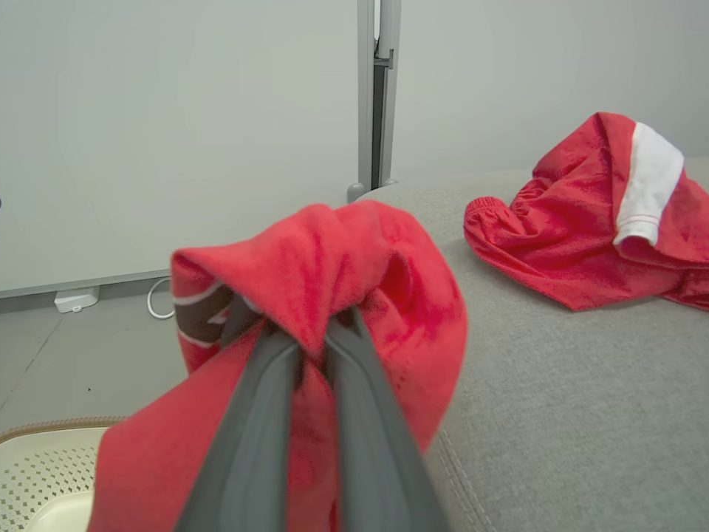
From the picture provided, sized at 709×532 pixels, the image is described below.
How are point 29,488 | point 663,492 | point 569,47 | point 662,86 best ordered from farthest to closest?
point 662,86 → point 569,47 → point 29,488 → point 663,492

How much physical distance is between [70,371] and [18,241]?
1.026 ft

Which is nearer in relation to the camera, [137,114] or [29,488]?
[29,488]

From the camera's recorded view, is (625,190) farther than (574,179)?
No

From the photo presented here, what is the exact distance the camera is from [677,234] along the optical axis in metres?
0.27

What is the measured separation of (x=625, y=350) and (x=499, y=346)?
8.0 centimetres

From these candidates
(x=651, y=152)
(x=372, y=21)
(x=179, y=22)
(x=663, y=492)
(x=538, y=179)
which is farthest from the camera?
(x=372, y=21)

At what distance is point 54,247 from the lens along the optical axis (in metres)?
0.73

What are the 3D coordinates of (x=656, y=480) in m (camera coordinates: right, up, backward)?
(0.158, -0.112, -0.195)

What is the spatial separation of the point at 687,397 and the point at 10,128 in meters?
0.96

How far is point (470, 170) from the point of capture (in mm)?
851

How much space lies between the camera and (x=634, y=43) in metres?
0.75

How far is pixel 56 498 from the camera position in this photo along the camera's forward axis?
17.86 inches

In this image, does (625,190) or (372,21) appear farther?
(372,21)

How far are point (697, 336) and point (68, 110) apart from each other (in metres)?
0.89

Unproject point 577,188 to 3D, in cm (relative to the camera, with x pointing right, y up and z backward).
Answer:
(18.4, 6.4, -31.3)

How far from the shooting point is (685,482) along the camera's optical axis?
0.19 meters

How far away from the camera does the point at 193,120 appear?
0.65m

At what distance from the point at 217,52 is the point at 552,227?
0.60m

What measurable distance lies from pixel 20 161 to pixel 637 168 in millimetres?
925

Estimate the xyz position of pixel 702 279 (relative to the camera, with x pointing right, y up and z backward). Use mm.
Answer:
(249, -10, -272)

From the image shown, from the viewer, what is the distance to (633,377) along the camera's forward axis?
24.0 cm

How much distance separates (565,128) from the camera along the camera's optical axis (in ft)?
2.73
